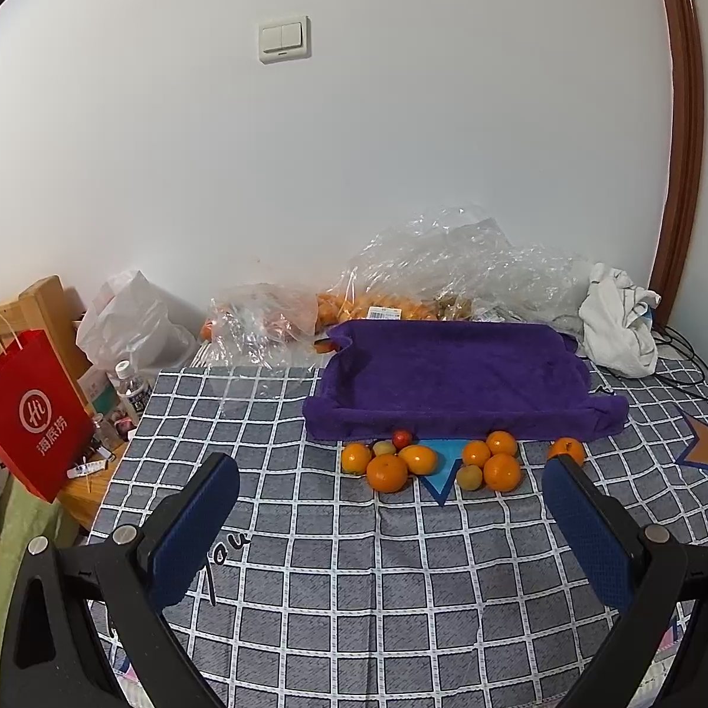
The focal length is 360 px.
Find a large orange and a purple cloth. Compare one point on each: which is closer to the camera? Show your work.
Large orange: at (386, 474), depth ≈ 34.7 cm
Purple cloth: at (425, 378), depth ≈ 50.2 cm
Compare the depths: 34.7 < 50.2
Answer: large orange
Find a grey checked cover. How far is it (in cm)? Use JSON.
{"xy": [350, 596], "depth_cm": 25.7}
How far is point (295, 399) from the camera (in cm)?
46.5
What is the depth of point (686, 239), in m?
0.572
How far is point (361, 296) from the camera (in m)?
0.621
